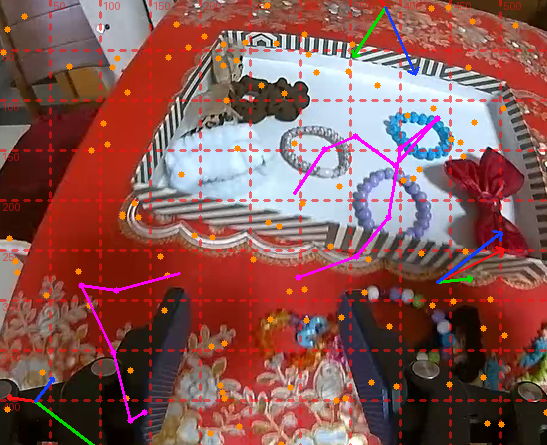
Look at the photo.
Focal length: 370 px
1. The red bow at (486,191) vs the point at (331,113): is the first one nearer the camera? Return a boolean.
True
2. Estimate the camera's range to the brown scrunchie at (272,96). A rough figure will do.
Around 32 cm.
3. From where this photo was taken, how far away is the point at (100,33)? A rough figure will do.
Around 72 cm.
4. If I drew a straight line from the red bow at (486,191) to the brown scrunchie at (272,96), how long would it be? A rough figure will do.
Around 21 cm.
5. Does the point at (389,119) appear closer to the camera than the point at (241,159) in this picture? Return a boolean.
False
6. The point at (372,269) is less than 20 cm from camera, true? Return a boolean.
False
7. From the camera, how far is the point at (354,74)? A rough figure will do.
Around 38 cm.
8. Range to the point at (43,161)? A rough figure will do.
Around 74 cm.
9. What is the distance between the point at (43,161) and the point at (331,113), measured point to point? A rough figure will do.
Around 72 cm.
